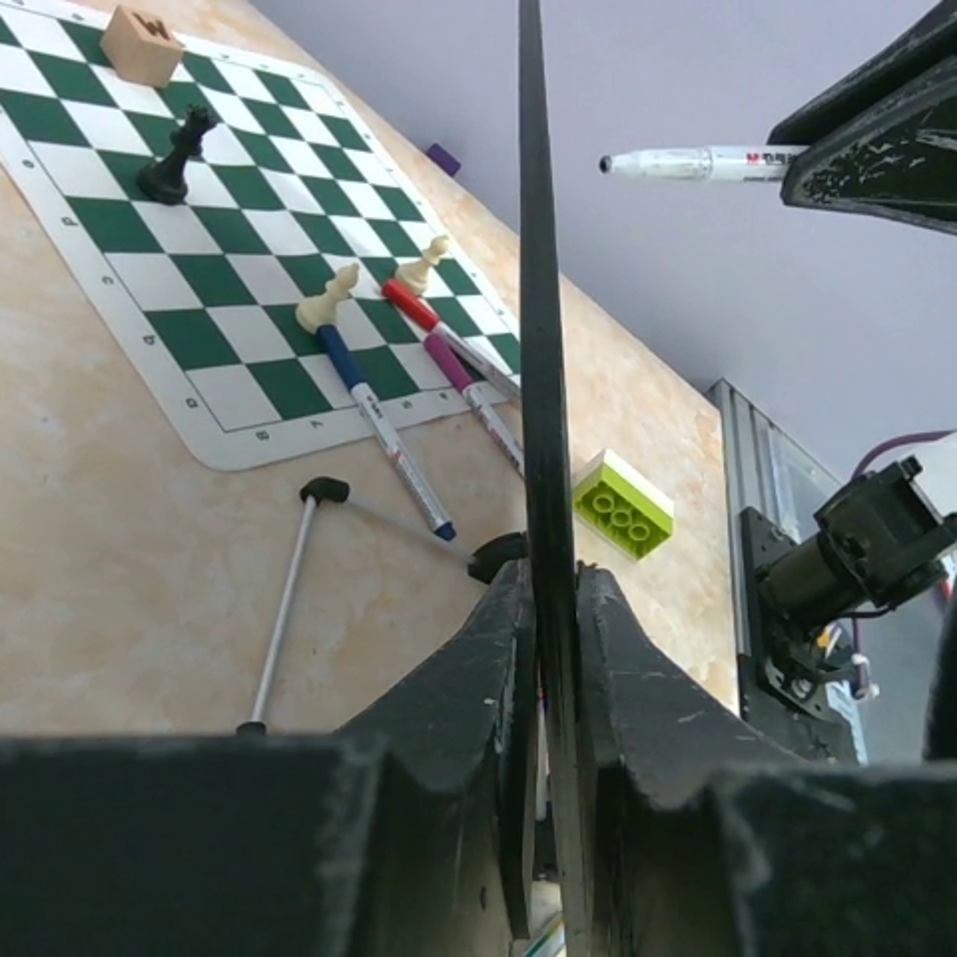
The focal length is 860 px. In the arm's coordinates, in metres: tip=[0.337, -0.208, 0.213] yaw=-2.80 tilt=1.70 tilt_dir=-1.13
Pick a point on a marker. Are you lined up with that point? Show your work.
Marker: pixel (736, 164)
Where the gripper would land if lowered straight down: (146, 952)
Gap right in the picture ≈ 0.026 m
Gap up in the picture ≈ 0.135 m
Picture right, in the arm's axes = (cos(yaw), sin(yaw)) = (cos(-2.80), sin(-2.80)) = (-0.942, -0.335)
Picture up, in the arm's axes = (-sin(yaw), cos(yaw)) = (0.335, -0.942)
Move = gap right * picture right + gap up * picture up = 0.026 * (-0.942, -0.335) + 0.135 * (0.335, -0.942) = (0.021, -0.136) m
Goal = tip + move = (0.337, -0.208) + (0.021, -0.136) = (0.358, -0.344) m
Length of the move = sqrt(0.021^2 + (-0.136)^2) = 0.138 m
Lined up (within 0.02 m)? 0.138 >= 0.02, so no
